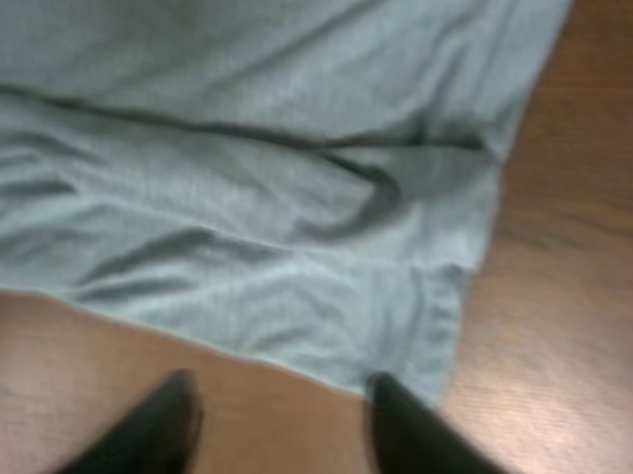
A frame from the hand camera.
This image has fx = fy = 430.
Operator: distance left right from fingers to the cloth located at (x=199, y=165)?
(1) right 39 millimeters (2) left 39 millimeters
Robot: (2) left 39 millimeters
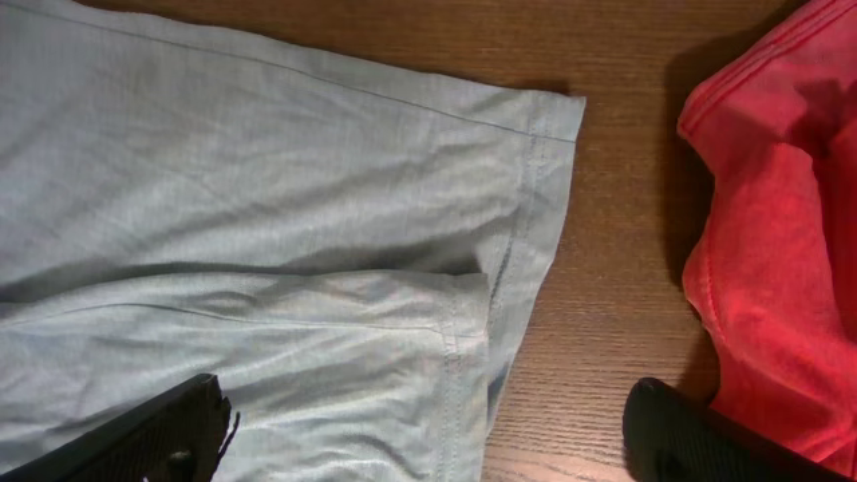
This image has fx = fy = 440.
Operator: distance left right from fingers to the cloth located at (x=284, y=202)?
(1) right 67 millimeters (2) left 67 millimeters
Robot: (2) left 67 millimeters
